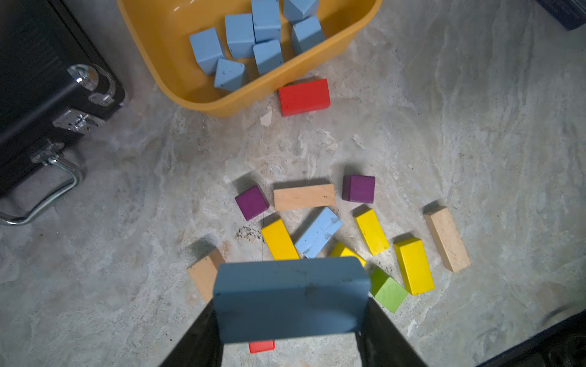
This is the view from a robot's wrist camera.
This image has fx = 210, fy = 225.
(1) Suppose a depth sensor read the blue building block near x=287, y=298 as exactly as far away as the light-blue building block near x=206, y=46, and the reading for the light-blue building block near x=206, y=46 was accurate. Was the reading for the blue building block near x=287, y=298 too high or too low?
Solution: too high
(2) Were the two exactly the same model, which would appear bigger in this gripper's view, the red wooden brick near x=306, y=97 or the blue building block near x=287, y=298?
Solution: the blue building block
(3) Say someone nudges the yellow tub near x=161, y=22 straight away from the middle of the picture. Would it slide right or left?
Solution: left
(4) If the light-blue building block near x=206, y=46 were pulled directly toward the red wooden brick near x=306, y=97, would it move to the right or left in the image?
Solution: right
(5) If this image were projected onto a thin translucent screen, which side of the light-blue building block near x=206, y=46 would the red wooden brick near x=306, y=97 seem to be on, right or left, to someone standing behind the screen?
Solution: left
